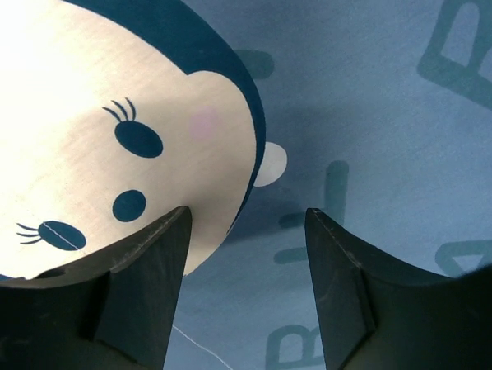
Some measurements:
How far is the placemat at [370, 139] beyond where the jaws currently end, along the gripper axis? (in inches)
0.9 in
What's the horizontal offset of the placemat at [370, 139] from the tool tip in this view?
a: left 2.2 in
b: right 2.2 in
b: right 2.2 in
